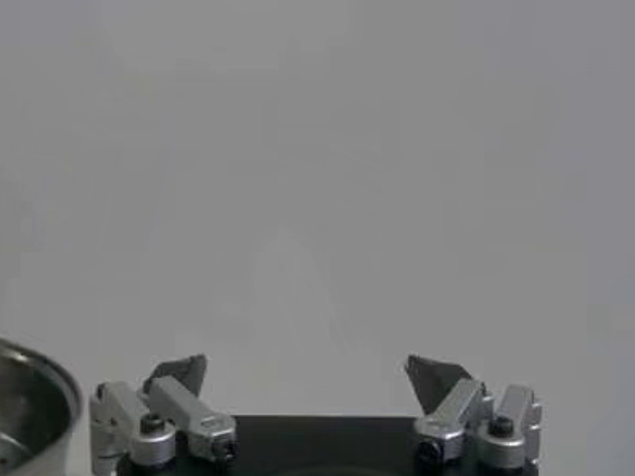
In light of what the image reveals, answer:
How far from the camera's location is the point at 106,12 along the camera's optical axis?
0.628 meters

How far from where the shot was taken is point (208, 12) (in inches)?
22.55

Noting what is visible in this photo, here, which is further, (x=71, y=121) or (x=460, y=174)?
(x=71, y=121)

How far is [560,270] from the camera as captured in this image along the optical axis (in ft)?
1.430

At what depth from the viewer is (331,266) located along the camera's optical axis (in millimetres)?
510

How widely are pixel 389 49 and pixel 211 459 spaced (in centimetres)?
43.8

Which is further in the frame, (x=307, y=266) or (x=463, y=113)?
(x=307, y=266)

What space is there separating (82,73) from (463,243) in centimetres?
50.2

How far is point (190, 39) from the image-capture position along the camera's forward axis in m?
0.580

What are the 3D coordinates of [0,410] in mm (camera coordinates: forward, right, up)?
(402, -254, -138)

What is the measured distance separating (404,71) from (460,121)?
71mm

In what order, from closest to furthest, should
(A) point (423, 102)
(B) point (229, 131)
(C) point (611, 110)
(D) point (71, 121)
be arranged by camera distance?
(C) point (611, 110) < (A) point (423, 102) < (B) point (229, 131) < (D) point (71, 121)

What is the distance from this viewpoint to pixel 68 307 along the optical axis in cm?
63.3

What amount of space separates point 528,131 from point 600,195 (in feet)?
0.249

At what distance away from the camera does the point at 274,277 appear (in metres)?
0.532

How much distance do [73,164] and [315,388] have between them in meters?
0.407

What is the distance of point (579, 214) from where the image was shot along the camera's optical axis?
1.416 feet

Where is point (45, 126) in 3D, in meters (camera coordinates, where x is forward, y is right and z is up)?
(0.661, -0.354, 0.145)

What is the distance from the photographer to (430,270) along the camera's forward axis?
1.560 ft

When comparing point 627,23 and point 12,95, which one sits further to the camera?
point 12,95

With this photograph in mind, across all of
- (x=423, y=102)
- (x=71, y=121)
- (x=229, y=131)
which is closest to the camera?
(x=423, y=102)

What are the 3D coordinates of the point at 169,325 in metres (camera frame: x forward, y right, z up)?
(0.578, -0.166, -0.098)

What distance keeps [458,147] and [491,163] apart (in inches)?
1.22
